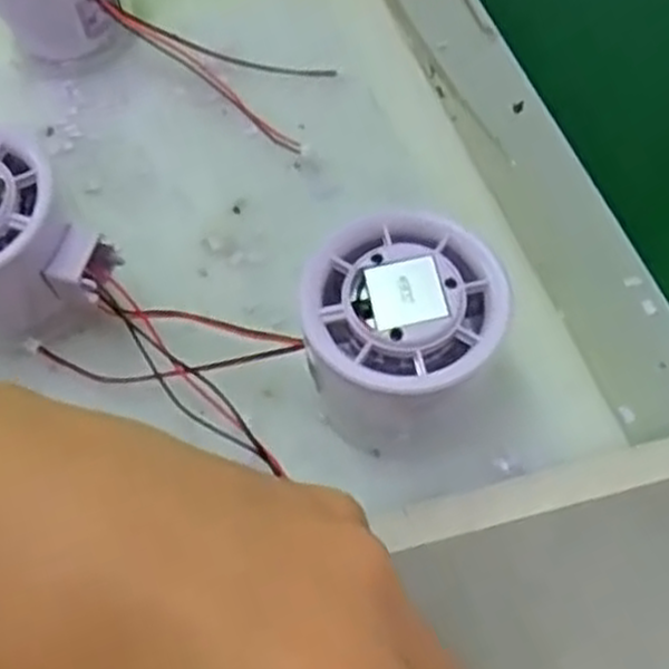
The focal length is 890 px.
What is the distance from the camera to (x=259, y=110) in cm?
34.7

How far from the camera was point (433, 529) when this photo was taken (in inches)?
10.27

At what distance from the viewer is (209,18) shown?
36.8cm

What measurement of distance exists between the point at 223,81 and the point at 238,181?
0.166 ft

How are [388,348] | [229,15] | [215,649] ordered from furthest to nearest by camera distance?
[229,15]
[388,348]
[215,649]

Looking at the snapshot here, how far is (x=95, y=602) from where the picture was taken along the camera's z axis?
0.15 m

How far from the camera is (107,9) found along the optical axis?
0.34 meters

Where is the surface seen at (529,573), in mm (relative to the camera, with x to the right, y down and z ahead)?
(55, 67, 258)

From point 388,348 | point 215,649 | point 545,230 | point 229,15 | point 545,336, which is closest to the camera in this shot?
point 215,649

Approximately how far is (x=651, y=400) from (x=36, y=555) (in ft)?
0.68

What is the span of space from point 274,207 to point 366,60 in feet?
0.27

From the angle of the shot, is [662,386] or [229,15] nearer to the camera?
[662,386]

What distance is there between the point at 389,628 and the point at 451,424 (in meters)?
0.12

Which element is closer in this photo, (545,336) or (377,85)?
(545,336)

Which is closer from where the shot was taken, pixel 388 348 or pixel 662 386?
pixel 388 348

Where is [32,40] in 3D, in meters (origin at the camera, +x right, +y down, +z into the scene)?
(-0.121, -0.118, 0.344)

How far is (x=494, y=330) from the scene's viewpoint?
0.791 feet

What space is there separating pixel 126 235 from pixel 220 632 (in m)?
0.20

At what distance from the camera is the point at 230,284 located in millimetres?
310

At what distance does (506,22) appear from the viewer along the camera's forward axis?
1.26 metres

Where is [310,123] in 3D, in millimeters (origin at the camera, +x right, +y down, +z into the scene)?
(-9, -83, 344)

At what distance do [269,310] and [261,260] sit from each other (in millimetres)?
21

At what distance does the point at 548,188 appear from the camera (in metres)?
0.33
